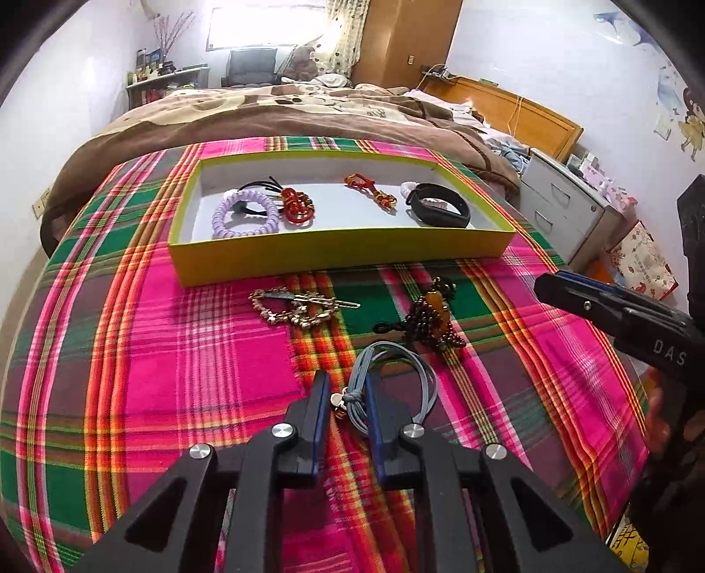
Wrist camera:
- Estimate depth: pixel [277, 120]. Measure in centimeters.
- About 62.2cm.
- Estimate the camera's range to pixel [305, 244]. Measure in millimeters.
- Approximately 154mm.
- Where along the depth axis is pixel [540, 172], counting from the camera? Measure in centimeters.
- I'd say 78.3cm.
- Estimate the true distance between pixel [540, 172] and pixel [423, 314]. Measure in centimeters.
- Roughly 111.2cm in a straight line.
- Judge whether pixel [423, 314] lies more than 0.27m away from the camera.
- no
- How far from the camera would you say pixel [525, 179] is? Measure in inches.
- Maybe 33.9in.
